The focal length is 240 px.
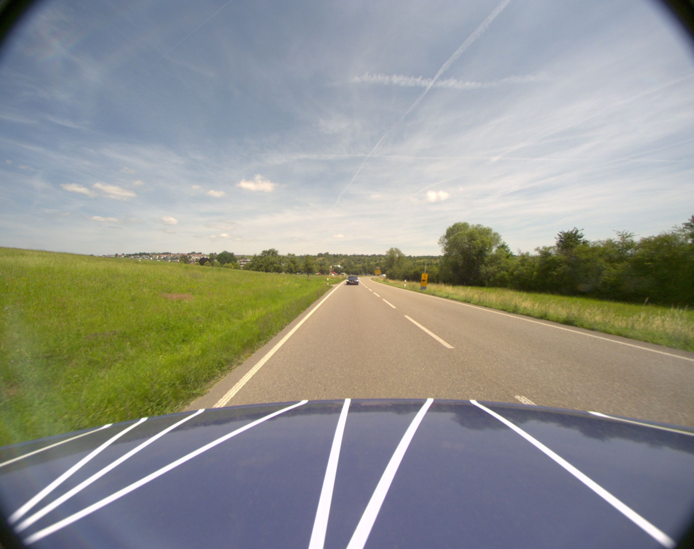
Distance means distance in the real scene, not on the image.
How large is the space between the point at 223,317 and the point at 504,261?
5396 cm

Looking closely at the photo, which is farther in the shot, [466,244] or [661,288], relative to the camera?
[466,244]

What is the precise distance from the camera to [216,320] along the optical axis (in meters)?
8.57

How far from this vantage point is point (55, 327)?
5.66 metres

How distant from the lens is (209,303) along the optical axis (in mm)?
10492

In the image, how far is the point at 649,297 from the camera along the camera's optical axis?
23.9m

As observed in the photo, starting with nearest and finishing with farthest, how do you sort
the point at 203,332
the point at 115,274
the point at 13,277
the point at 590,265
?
the point at 203,332, the point at 13,277, the point at 115,274, the point at 590,265

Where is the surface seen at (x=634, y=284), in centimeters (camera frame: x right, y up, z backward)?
(2870, -71, -2443)

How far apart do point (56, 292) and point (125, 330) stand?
5.21 metres

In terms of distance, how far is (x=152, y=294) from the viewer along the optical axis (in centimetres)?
1040

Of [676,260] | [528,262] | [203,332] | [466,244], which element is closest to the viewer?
[203,332]

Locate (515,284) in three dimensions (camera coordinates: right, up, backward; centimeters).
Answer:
(2828, -129, -4125)

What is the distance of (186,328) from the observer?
7198 millimetres

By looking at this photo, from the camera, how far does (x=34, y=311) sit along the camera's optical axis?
6.22m

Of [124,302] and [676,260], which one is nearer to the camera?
[124,302]

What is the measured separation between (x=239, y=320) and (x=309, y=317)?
267 centimetres

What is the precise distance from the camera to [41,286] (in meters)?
9.04

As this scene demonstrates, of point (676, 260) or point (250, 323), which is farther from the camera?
point (676, 260)

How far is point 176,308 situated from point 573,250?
4378 centimetres

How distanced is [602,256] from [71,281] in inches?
1826

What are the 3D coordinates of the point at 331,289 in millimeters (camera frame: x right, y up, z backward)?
(-1758, -1265, -26150)

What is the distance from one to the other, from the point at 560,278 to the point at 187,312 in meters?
43.0

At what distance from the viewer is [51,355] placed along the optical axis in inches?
173
